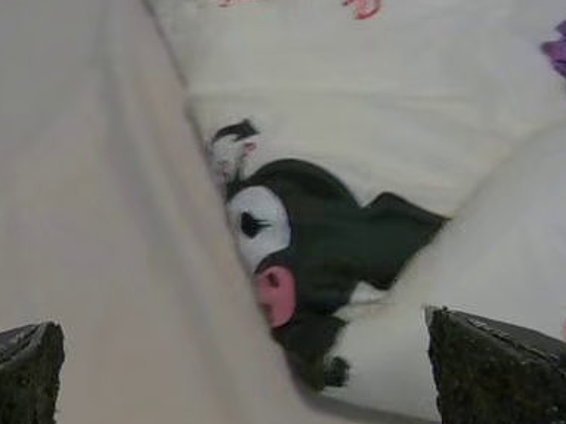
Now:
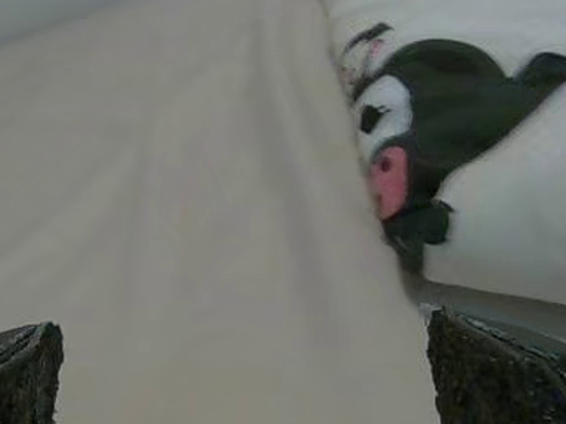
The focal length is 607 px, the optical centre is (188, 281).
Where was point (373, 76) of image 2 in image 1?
[247, 181]
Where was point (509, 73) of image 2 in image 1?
[361, 204]
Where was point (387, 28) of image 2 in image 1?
[255, 132]
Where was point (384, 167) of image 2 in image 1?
[272, 282]
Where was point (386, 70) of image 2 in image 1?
[260, 179]
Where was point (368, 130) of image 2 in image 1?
[249, 236]
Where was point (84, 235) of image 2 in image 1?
out of view
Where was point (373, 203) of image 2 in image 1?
[260, 305]
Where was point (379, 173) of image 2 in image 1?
[265, 284]
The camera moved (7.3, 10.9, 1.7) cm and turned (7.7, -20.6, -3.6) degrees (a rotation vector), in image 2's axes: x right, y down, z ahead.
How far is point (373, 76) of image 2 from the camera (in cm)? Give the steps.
In image 1: (247, 181)
Lens distortion: small
Without the rotation = (247, 181) rotated by (-7.7, 20.6, 3.6) degrees = (488, 270)
Shift in y = 270 - 76 = 194 px
Pixels from centre = 270 - 281 = -11 px
Depth = (focal length * move down - pixels from centre * move ahead) / shift = (607 * 10.9 - (-11) * 1.7) / 194 = (6616.3 - (-18.7)) / 194 = 6635 / 194 = 34.2 cm
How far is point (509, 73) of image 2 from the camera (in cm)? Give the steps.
In image 1: (361, 204)
Lens distortion: small
Without the rotation = (361, 204) rotated by (-7.7, 20.6, 3.6) degrees = (638, 301)
Shift in y = 301 - 73 = 228 px
Pixels from centre = 301 - 281 = 20 px
Depth = (focal length * move down - pixels from centre * move ahead) / shift = (607 * 10.9 - 20 * 1.7) / 228 = (6616.3 - 34) / 228 = 6582.3 / 228 = 28.9 cm
